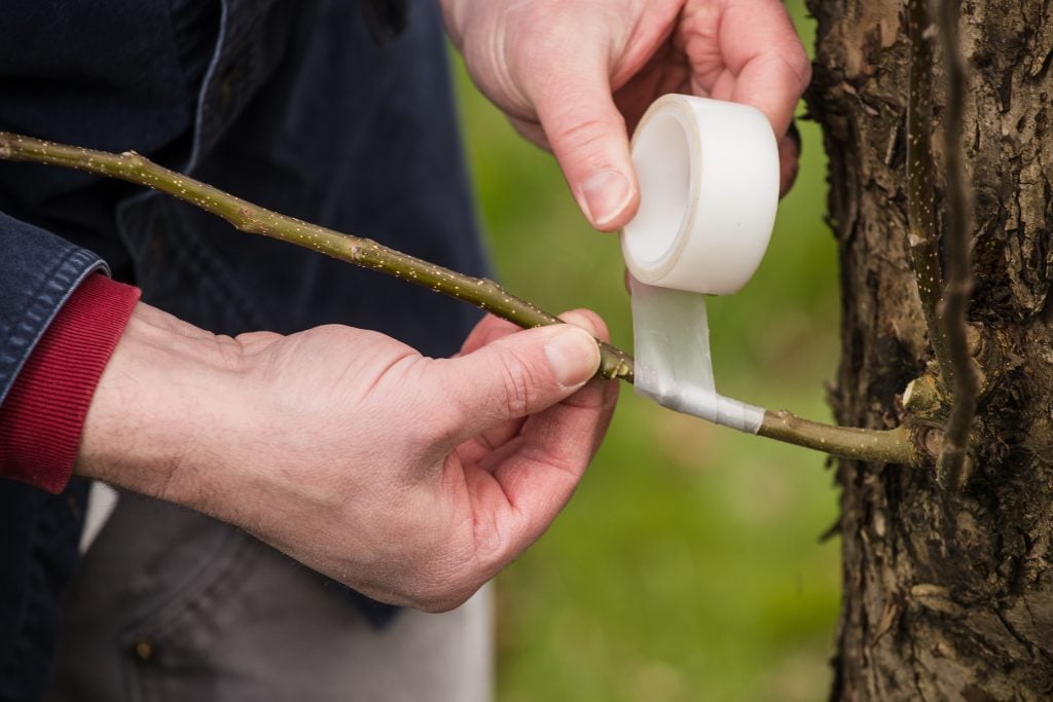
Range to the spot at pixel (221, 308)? 0.677 meters
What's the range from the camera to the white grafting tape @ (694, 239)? 0.505 meters
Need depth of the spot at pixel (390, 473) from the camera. 0.489 meters
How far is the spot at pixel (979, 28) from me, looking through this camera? 0.478 meters
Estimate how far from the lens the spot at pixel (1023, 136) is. 0.476 meters
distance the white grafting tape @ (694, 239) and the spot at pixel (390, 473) 0.114 meters
